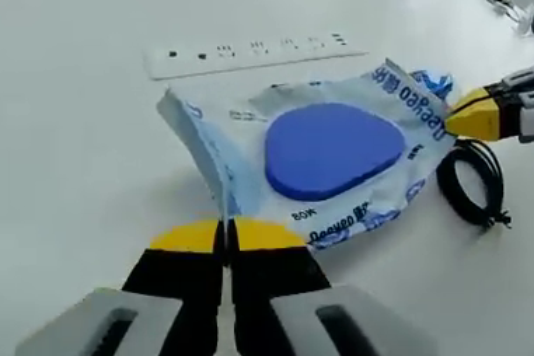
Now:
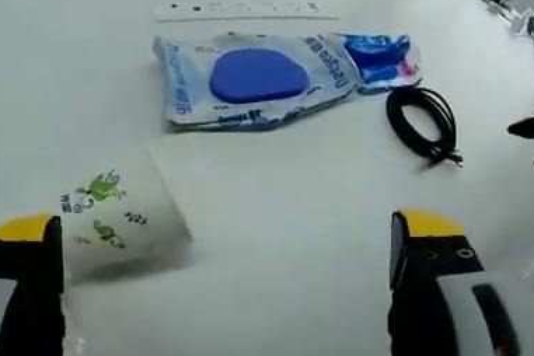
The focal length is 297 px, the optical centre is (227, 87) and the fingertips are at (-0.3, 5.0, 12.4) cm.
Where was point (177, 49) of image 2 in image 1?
[202, 117]
